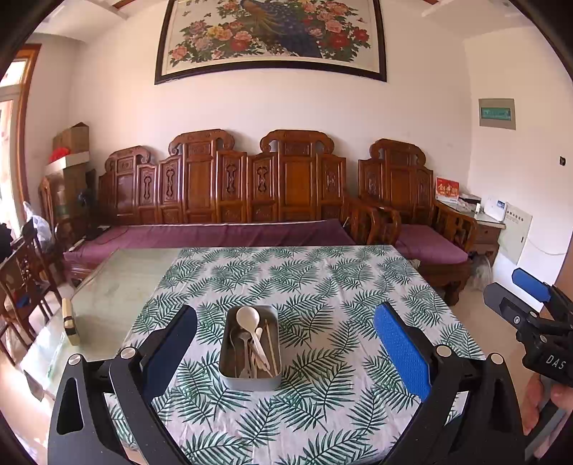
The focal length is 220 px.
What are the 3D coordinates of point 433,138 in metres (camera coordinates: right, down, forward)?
(1.247, -0.823, 1.460)

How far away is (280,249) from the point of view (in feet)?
2.997

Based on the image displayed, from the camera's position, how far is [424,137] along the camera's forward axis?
1.462 m

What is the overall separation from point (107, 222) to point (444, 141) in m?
3.051

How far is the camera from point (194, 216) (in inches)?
59.79

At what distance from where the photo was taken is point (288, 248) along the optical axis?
3.005 feet

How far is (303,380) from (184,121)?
1.729 meters

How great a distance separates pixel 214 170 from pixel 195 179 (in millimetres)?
152

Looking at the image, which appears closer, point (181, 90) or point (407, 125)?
point (181, 90)

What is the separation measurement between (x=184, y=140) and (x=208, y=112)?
27.0cm

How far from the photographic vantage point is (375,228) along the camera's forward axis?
39.75 inches

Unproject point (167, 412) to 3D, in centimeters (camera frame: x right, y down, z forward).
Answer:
(-23.1, 34.1, 27.0)

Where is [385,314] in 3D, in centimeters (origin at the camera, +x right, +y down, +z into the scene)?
(5.0, 4.1, 9.9)

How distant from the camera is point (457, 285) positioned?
3.760ft

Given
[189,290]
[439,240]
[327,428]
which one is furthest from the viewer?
[439,240]

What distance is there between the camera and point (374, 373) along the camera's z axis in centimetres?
37.9

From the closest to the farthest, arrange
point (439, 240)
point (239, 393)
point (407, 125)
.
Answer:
point (239, 393) → point (439, 240) → point (407, 125)

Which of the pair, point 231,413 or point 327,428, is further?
point 231,413

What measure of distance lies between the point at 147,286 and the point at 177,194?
1030 mm

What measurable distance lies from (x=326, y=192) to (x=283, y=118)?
0.625 metres

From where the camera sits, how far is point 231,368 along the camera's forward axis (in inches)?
15.30

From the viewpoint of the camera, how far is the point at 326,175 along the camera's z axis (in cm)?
151.4
